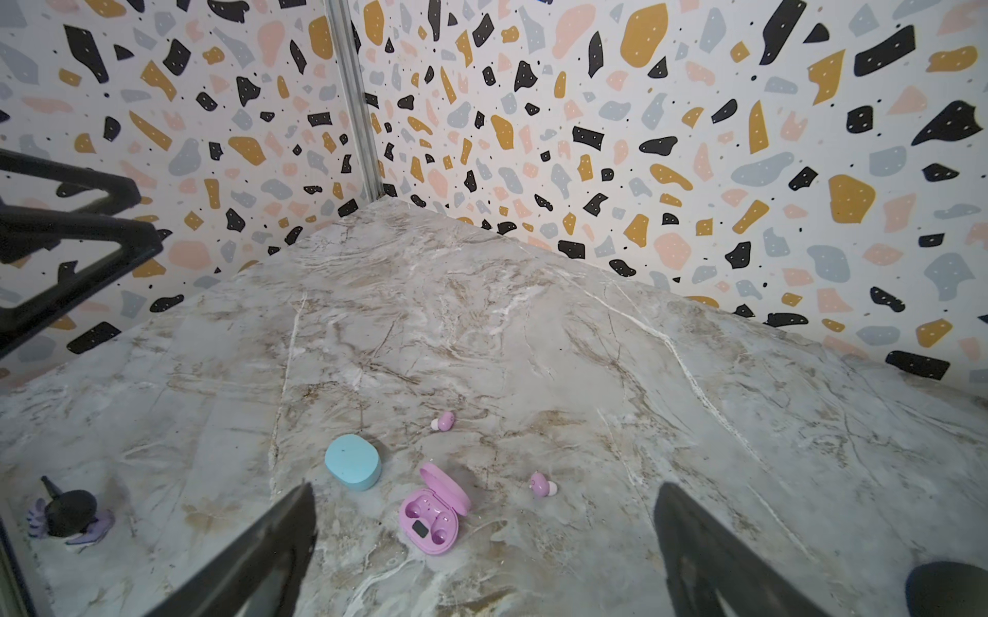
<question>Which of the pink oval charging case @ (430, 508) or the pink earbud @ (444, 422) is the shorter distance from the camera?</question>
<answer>pink oval charging case</answer>
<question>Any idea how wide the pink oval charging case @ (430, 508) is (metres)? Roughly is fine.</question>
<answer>0.05</answer>
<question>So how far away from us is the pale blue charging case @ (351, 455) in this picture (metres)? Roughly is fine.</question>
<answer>0.35</answer>
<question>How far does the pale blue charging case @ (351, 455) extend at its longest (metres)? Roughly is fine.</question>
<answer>0.06</answer>
